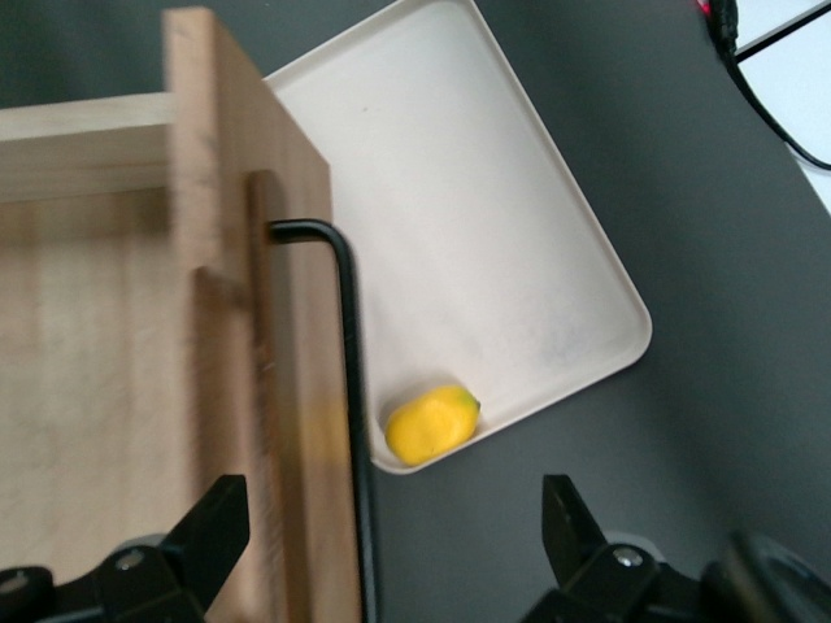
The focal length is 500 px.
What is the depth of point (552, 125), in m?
0.439
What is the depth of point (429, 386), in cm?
44.4
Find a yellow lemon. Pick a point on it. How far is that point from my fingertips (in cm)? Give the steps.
Where the fingertips would meet: at (390, 483), depth: about 15.5 cm
Yellow lemon: at (434, 422), depth: about 39.8 cm
Forward = object depth - fingertip depth = 39.8 - 15.5 = 24.3 cm
Right of the fingertips: about 2.0 cm
Down from the fingertips: about 3.5 cm
Distance = sqrt(forward^2 + right^2 + down^2) = sqrt(24.3^2 + 2.0^2 + 3.5^2) = 24.6 cm
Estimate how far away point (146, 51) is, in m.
0.492
